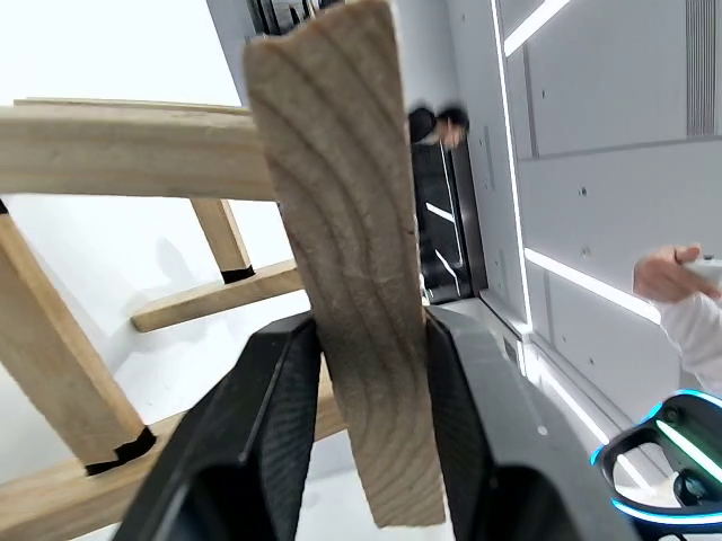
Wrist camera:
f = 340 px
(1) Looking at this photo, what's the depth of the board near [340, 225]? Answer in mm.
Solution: about 75 mm
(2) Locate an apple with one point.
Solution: I don't see any apple in this image.
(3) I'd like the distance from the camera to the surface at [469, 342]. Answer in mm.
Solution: about 71 mm
